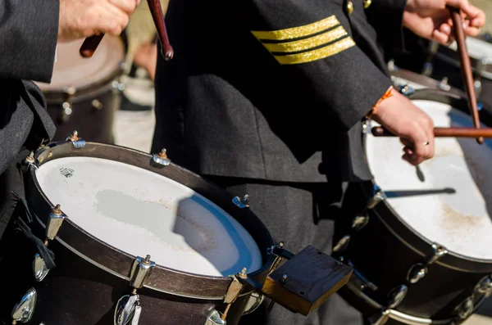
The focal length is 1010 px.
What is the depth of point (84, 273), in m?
1.382
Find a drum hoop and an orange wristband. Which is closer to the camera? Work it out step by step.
Drum hoop: pixel (124, 259), depth ≈ 134.9 cm
Orange wristband: pixel (380, 101), depth ≈ 172.4 cm
Depths: 134.9 < 172.4
Closer: drum hoop
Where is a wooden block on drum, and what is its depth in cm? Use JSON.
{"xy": [306, 281], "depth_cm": 134.8}
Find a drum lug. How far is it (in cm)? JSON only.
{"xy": [49, 236], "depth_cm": 137.5}
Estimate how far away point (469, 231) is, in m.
1.963
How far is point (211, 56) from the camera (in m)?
1.723
